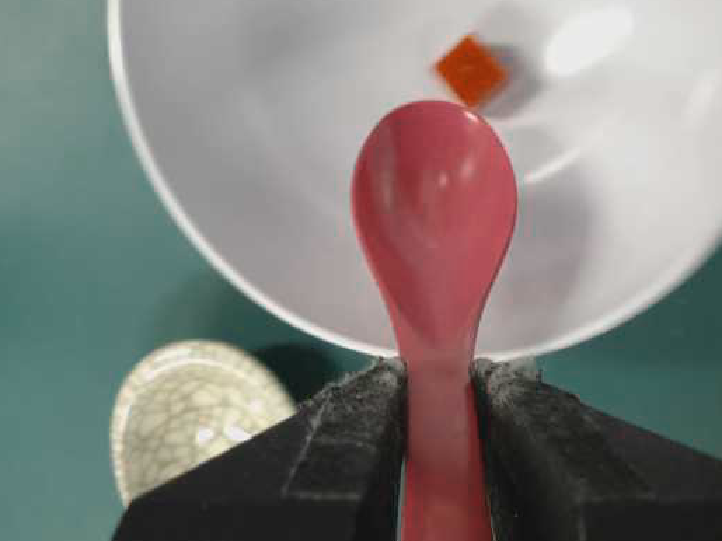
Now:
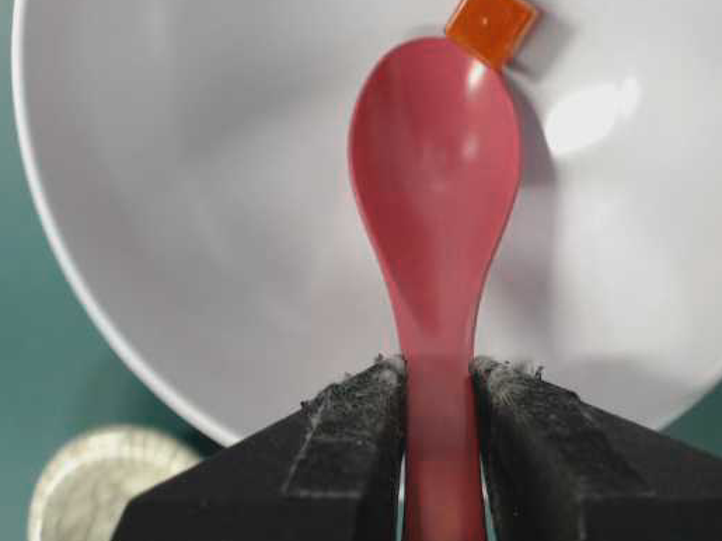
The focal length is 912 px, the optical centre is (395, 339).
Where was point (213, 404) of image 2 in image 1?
[279, 298]
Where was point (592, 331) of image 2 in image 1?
[605, 235]
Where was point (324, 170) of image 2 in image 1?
[373, 110]
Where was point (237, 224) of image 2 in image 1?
[298, 155]
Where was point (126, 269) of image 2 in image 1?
[206, 185]
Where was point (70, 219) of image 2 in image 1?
[160, 140]
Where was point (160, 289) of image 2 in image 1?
[233, 204]
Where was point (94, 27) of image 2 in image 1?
out of view
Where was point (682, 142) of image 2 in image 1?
[683, 71]
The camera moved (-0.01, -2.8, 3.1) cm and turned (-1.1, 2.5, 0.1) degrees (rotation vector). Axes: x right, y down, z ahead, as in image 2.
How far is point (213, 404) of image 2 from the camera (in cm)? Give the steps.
Match in image 1: (279, 298)
Lens distortion: small
Corrected for the turn = (279, 298) rotated by (1.1, -2.5, -0.1) degrees = (238, 280)
Parallax in y = 280 - 404 = -124 px
Pixels from centre = 280 - 339 = -59 px
Depth = (focal length * move down - pixels from centre * move ahead) / parallax = (912 * (-2.8) - (-59) * 3.1) / (-124) = (-2553.6 - (-182.9)) / (-124) = -2370.7 / (-124) = 19.1 cm
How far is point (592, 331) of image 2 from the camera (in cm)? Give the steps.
Match in image 1: (605, 235)
Lens distortion: small
Corrected for the turn = (605, 235) rotated by (1.1, -2.5, -0.1) degrees = (564, 218)
Parallax in y = 218 - 331 = -113 px
Pixels from centre = 218 - 339 = -121 px
Depth = (focal length * move down - pixels from centre * move ahead) / parallax = (912 * (-2.8) - (-121) * 3.1) / (-113) = (-2553.6 - (-375.1)) / (-113) = -2178.5 / (-113) = 19.3 cm
